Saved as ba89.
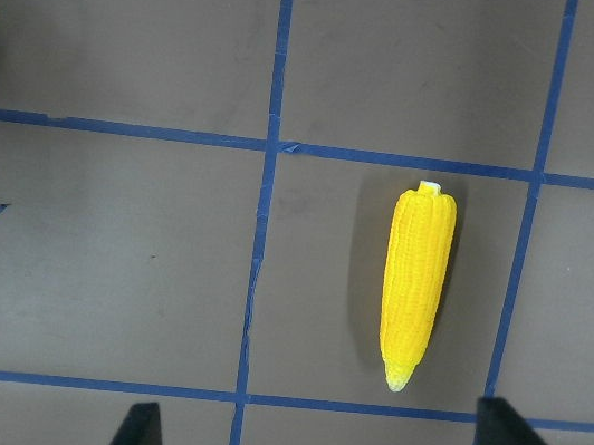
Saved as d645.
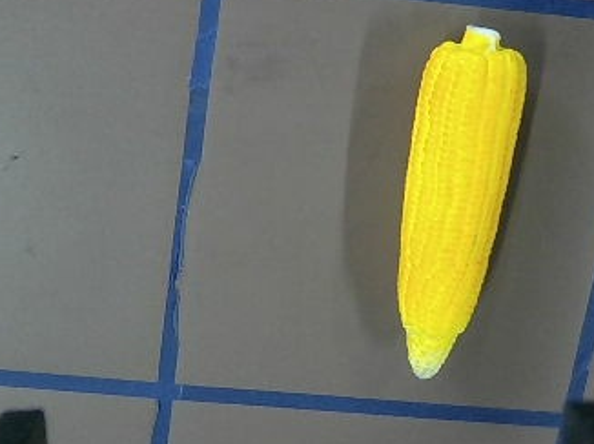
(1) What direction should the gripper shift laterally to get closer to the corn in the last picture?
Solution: right
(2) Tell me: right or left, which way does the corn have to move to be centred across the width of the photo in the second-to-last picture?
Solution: left
